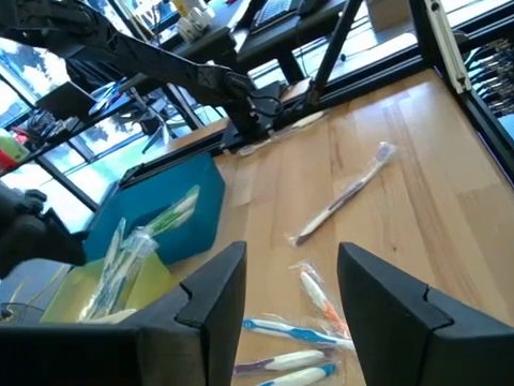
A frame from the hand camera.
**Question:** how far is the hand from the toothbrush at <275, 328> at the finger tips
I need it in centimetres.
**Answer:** ~28.8 cm.

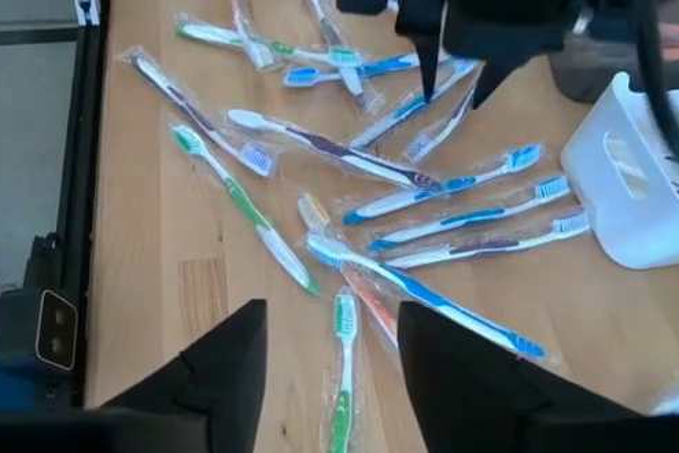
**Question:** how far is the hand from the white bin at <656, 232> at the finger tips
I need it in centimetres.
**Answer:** ~31.5 cm.

